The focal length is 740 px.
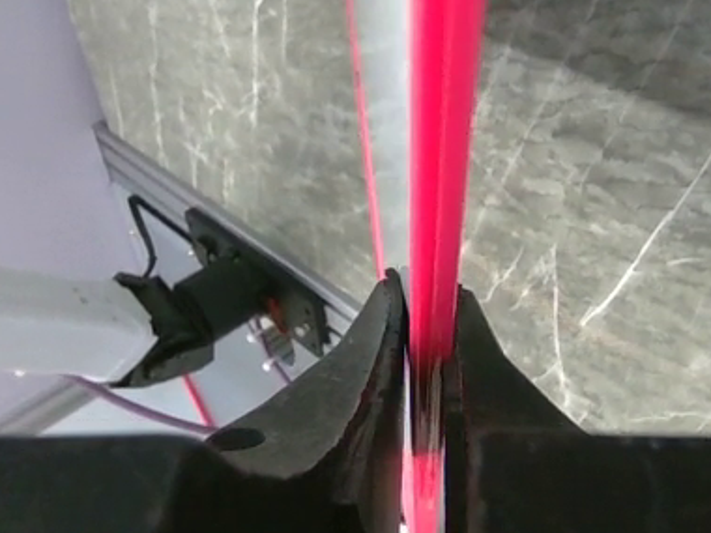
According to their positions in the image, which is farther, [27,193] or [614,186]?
[27,193]

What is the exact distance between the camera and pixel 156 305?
23.84 inches

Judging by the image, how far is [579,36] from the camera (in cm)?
28.9

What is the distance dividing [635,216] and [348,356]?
0.813 feet

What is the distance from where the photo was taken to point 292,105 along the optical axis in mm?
495

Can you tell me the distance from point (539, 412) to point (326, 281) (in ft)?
1.69

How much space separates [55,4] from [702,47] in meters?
0.68

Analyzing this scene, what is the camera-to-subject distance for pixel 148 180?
2.604ft

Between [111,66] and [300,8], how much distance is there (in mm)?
350

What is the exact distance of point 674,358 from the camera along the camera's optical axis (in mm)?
339

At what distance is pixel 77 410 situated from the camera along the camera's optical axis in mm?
1022

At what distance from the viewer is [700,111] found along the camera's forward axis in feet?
0.86

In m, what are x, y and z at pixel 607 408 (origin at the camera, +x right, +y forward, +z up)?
(0.139, 0.398, -0.079)

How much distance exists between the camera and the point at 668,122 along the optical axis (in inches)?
10.85

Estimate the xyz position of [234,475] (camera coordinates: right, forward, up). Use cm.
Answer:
(-0.6, 4.2, -1.1)

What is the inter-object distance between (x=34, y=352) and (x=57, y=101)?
0.40 meters

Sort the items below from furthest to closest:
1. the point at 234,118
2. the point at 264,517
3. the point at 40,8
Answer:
the point at 40,8 → the point at 234,118 → the point at 264,517

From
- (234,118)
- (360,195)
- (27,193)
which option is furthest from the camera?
(27,193)

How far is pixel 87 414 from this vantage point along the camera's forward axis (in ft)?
3.35

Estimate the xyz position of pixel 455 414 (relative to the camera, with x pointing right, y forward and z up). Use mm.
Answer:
(11, 83, -16)

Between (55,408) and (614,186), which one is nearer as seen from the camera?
(614,186)

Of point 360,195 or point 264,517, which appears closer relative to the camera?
point 264,517

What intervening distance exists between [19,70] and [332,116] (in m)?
0.45
